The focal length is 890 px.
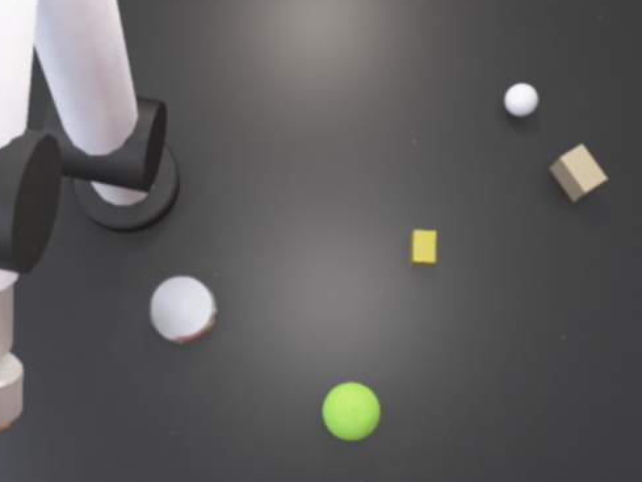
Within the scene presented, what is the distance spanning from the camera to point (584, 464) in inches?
44.94

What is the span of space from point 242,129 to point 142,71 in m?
0.163

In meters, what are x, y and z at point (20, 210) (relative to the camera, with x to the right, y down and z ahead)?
(-0.213, -0.022, 0.617)

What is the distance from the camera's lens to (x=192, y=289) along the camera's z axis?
1124mm

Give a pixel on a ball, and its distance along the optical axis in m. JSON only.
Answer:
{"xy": [521, 100], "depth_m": 1.210}

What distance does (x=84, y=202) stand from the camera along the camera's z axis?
1141mm

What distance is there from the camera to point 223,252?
117.4 centimetres

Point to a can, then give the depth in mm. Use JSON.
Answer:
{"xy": [181, 307], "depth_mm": 1117}

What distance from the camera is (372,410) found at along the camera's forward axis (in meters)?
1.080

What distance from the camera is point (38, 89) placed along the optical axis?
3.970 ft

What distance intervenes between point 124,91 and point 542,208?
60.6 cm

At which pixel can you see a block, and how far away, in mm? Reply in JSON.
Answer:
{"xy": [423, 247], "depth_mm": 1169}

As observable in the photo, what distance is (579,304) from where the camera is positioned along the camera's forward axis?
119.1cm

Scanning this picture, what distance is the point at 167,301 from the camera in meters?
1.118

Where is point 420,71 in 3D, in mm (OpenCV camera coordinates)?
(138, -235, 1254)
